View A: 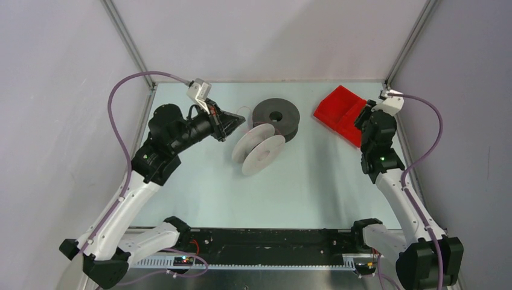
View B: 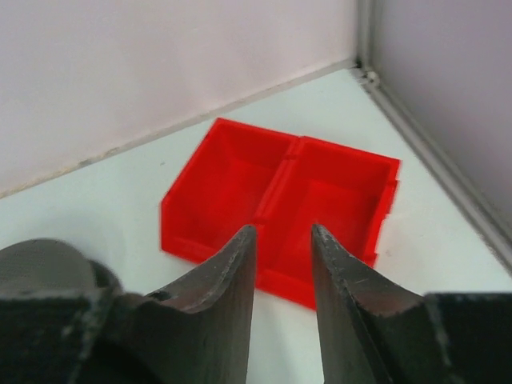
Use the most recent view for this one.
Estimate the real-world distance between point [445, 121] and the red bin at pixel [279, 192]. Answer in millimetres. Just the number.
278
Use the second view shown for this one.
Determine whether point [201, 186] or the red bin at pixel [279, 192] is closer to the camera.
red bin at pixel [279, 192]
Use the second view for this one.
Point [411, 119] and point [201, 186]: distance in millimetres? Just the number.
338
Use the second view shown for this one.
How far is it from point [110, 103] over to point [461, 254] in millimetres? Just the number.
526
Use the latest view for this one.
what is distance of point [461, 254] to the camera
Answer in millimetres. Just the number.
375
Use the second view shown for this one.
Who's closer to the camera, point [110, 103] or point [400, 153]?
point [400, 153]
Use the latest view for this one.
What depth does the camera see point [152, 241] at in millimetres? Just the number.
475
